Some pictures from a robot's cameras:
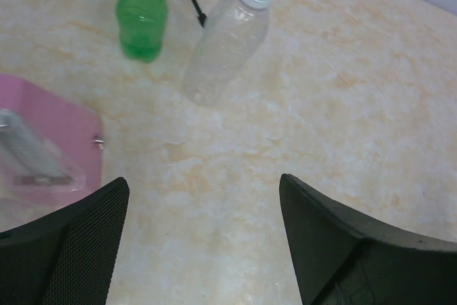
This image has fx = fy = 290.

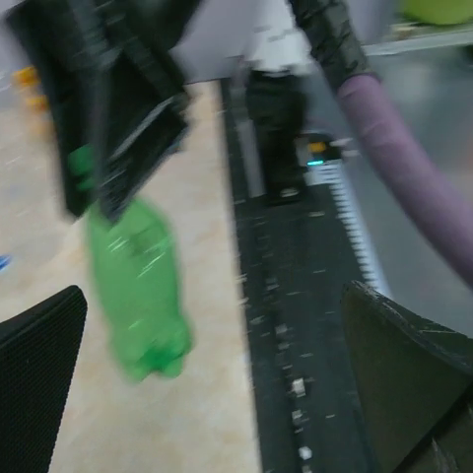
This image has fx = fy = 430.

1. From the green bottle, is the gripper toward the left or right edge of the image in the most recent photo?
Right
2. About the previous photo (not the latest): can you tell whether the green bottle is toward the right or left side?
Left
